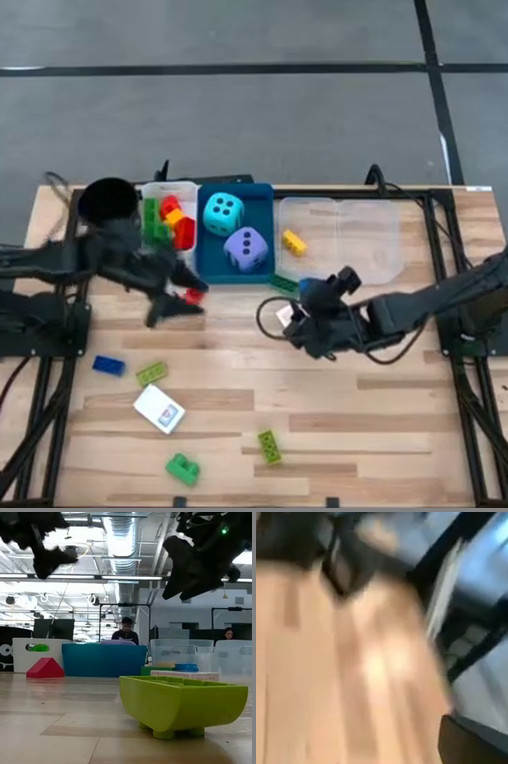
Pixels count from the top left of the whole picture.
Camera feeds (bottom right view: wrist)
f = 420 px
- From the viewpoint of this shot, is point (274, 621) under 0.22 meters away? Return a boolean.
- false
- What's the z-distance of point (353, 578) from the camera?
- 26.7 centimeters
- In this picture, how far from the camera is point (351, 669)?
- 51.7 centimeters
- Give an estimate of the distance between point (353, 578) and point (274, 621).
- 24.7 centimeters
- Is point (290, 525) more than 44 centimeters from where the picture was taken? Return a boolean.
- false
